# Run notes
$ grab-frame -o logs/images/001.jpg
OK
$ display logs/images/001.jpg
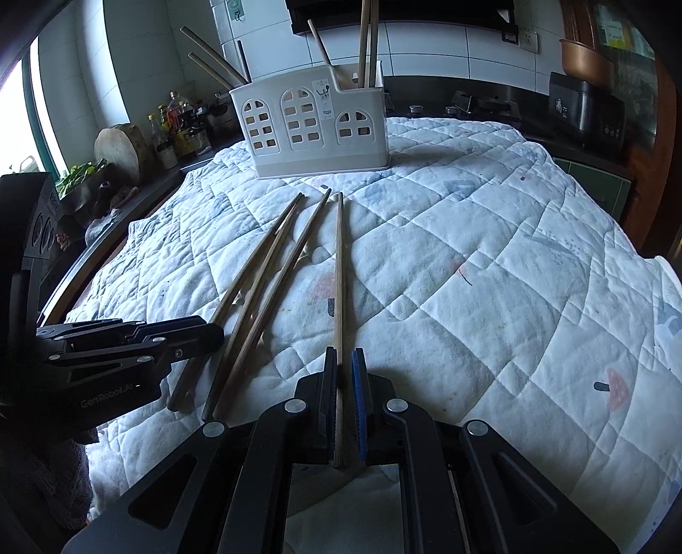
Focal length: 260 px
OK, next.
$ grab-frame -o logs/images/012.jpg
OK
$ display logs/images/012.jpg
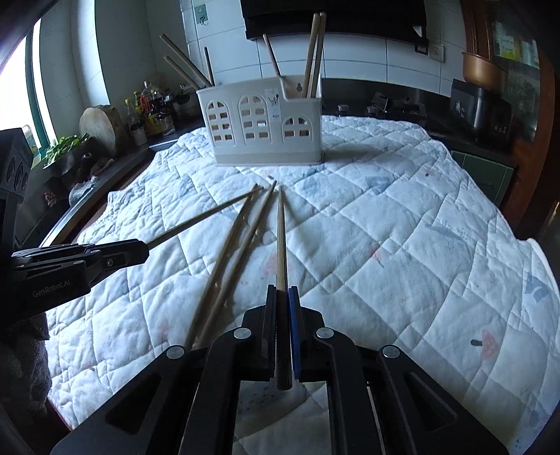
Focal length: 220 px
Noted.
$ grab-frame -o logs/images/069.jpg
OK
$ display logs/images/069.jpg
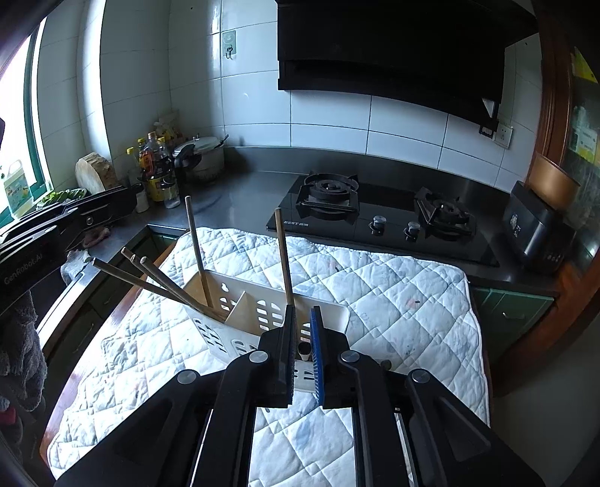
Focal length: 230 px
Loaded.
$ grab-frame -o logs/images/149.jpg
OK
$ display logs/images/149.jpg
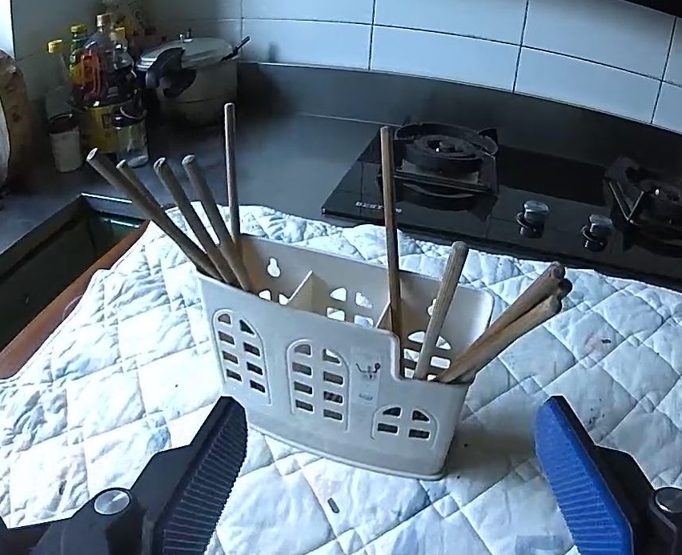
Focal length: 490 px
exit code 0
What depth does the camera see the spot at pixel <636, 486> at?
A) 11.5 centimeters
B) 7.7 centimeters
B
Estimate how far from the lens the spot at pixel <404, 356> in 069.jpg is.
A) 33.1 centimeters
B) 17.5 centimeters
A
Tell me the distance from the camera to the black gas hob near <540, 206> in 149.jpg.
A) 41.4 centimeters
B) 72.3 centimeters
B
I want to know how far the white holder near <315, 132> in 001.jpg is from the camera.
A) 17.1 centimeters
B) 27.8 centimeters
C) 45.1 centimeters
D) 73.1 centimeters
B
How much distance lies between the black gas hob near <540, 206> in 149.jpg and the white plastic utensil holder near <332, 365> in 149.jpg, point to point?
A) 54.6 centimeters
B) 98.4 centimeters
A
